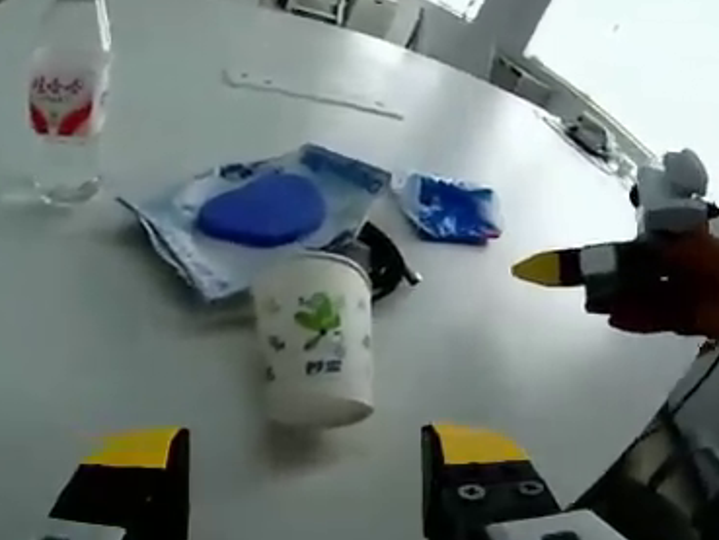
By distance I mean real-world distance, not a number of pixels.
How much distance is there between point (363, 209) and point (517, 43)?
9.917ft

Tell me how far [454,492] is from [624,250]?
27.5 cm

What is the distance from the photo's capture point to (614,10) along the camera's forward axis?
1956 millimetres

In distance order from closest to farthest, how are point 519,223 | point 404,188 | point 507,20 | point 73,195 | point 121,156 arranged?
point 73,195 → point 121,156 → point 404,188 → point 519,223 → point 507,20

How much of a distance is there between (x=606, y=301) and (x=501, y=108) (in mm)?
991

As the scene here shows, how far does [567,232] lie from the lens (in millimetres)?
608

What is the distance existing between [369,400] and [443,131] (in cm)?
58.2

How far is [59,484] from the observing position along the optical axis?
130 millimetres

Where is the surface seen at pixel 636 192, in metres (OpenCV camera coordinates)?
(0.244, -0.063, 0.295)

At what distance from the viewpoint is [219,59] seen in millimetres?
526

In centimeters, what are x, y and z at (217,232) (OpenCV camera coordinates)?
(-9.6, -2.5, 26.6)

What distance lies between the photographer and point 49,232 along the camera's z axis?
21.4 cm

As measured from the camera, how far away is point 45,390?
154 millimetres

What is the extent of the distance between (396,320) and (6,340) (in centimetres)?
25.8

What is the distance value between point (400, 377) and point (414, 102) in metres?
0.608

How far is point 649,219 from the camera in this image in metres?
0.268

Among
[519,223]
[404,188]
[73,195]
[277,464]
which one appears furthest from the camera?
[519,223]

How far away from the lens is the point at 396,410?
0.810 feet

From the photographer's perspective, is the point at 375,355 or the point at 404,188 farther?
the point at 404,188

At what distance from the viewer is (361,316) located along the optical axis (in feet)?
0.703

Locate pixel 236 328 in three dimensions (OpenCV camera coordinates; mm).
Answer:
(-73, 36, 237)

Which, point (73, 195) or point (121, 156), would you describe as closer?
point (73, 195)

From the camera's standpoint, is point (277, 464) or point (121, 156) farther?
point (121, 156)
